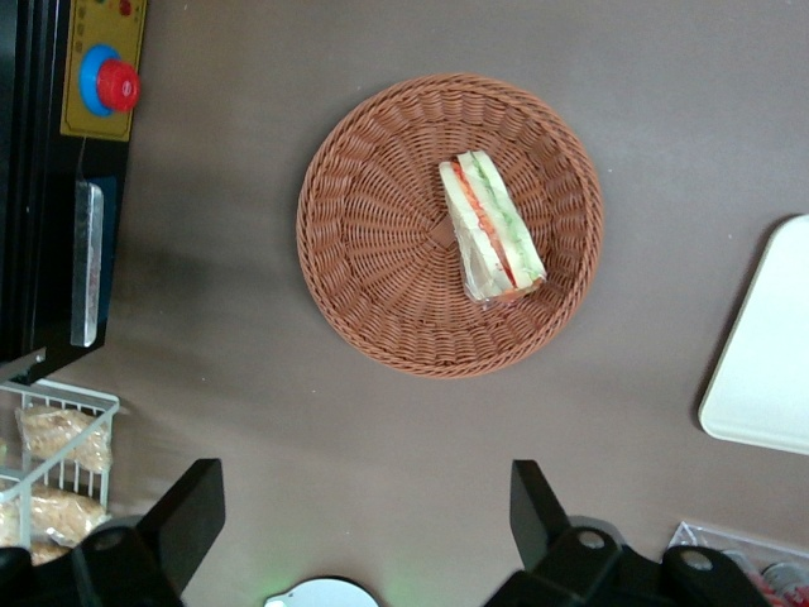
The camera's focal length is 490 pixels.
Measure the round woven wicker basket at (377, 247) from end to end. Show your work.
Actual span ~ 29.0 cm
Endpoints: (297, 225), (601, 225)
Span in pixels = 601 - 297 = 304 px
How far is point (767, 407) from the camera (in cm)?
56.7
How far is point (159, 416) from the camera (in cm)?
61.0
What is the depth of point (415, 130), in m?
0.48
